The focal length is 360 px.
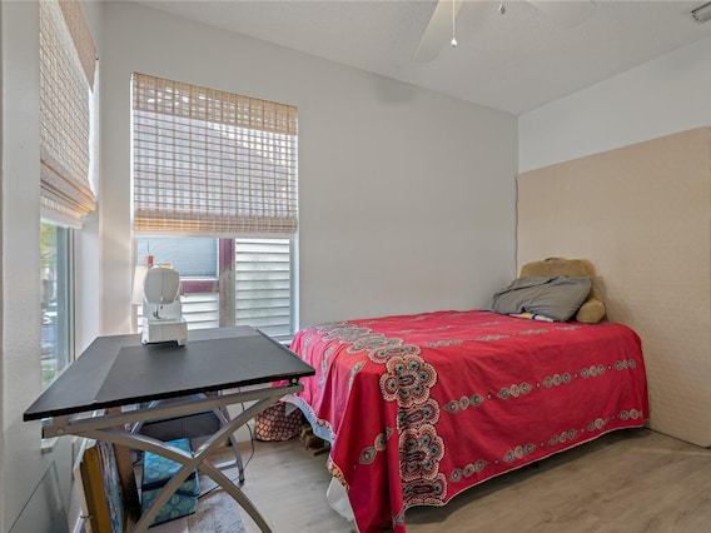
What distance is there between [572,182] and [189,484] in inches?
140

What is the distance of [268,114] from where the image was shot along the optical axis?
2.66m

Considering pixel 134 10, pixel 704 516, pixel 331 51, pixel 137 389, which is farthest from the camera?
pixel 331 51

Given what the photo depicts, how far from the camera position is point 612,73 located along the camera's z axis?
9.43ft

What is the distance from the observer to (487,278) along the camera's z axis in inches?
143

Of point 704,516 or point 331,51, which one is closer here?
point 704,516

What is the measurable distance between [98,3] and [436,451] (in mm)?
3061

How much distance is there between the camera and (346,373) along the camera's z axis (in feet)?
5.79

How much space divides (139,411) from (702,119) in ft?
11.8

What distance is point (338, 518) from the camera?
1.73m

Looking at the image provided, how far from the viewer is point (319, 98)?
283cm

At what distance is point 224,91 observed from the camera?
2.52 metres

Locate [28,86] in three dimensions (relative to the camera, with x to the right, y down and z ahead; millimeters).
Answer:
(-921, -507, 1063)

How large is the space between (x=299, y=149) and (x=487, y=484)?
8.25 ft

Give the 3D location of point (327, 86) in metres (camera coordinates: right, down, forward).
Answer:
(-0.21, -1.41, 2.86)

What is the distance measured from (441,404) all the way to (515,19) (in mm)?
2380

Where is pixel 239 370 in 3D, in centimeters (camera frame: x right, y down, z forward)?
(-39, 36, 126)

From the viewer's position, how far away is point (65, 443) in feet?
5.02

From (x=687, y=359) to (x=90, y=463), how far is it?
3391 mm

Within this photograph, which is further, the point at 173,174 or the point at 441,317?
the point at 441,317

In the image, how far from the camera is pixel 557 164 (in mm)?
3314

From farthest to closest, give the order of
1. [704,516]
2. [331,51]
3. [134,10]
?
1. [331,51]
2. [134,10]
3. [704,516]
